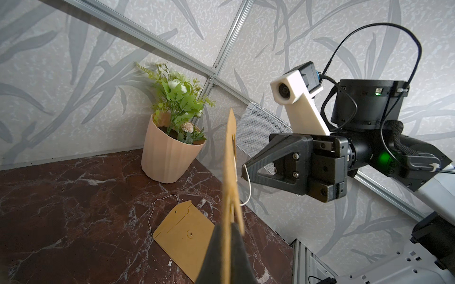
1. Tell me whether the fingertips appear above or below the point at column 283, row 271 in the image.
Above.
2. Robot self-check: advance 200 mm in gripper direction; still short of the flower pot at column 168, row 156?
Yes.
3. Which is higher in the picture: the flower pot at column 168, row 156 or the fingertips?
The flower pot at column 168, row 156.
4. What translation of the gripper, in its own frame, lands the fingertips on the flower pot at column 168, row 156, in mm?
left 183, then down 179, then forward 367
